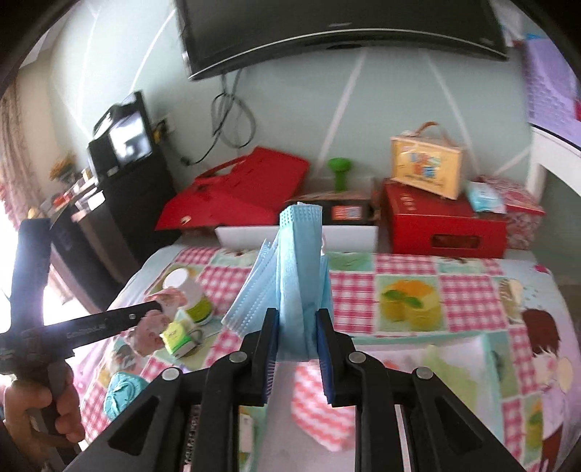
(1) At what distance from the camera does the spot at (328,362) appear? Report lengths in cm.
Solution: 7.5 cm.
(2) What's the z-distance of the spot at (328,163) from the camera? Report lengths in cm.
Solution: 63.1 cm.
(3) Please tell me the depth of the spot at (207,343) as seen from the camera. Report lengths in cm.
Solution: 33.3 cm.
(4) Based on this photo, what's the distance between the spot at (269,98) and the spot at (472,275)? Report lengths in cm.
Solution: 72.0 cm.
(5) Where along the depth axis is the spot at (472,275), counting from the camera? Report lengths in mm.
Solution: 321 mm.
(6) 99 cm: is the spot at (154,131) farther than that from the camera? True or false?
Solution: False.
